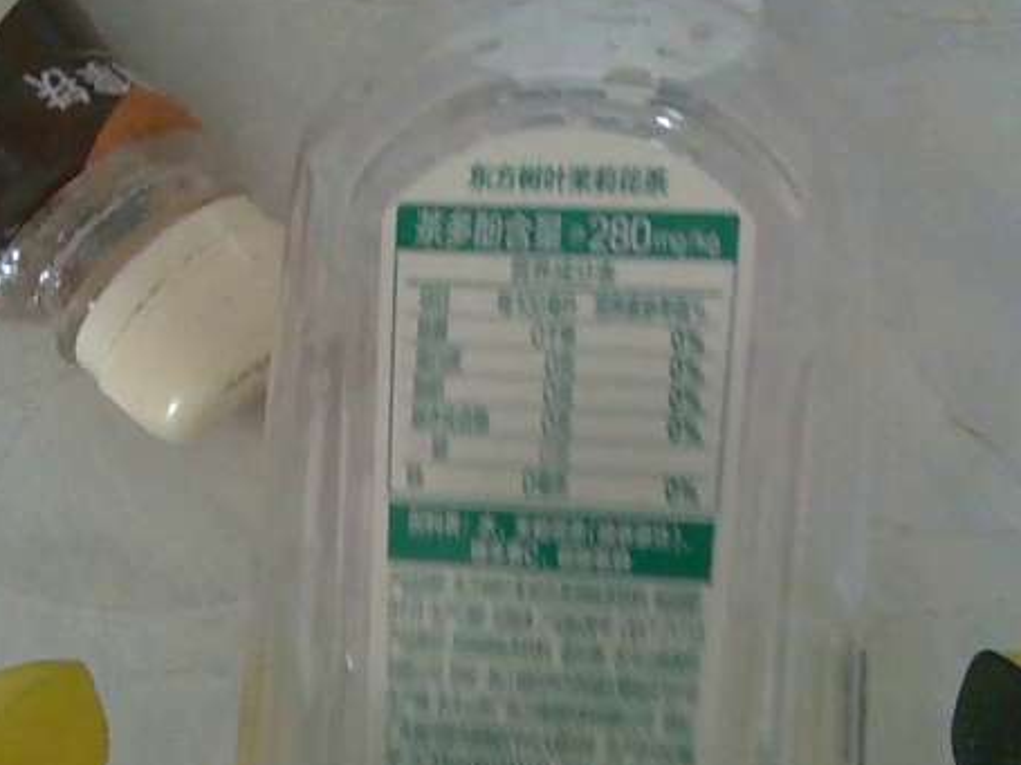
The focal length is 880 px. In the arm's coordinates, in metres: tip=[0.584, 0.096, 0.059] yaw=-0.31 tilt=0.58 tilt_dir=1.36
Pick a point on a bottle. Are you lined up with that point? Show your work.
Bottle: pixel (557, 671)
Going straight down, the gripper lands at: (528, 703)
Offset right in the image ≈ 0.004 m
Offset up in the image ≈ 0.008 m
Image right, in the arm's axes = (cos(yaw), sin(yaw)) = (cos(-0.31), sin(-0.31)) = (0.952, -0.305)
Image up, in the arm's axes = (-sin(yaw), cos(yaw)) = (0.305, 0.952)
Move = offset right × image right + offset up × image up = 0.004 × (0.952, -0.305) + 0.008 × (0.305, 0.952) = (0.006, 0.006) m
Target = tip + move = (0.584, 0.096) + (0.006, 0.006) = (0.590, 0.102) m
Length of the move = √(0.006² + 0.006²) = 0.008 m
Lined up (within 0.02 m)? 0.008 < 0.02, so yes
